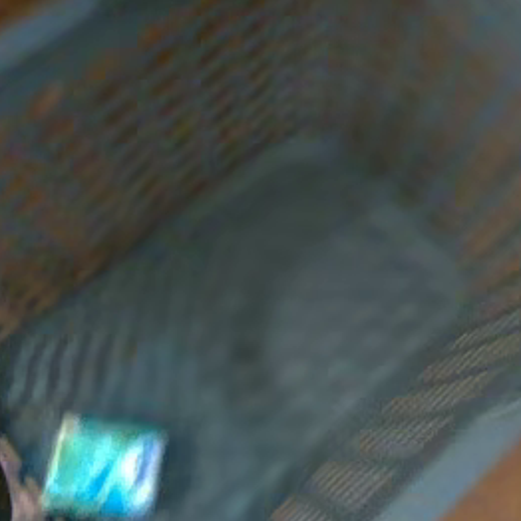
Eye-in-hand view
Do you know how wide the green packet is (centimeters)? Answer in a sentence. The width across the green packet works out to 7.6 cm.
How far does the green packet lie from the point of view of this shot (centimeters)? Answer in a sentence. Along the camera's viewing axis, the green packet is 45.3 cm out.
